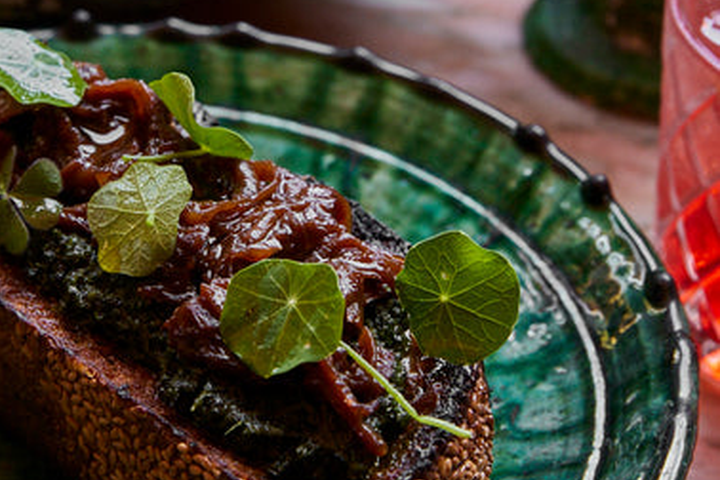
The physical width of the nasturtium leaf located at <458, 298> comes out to 22 mm.
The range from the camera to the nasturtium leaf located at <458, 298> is 445 mm.
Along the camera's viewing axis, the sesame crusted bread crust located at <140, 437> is 453 mm out.
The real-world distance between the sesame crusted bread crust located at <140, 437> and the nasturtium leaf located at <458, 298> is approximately 60 mm.
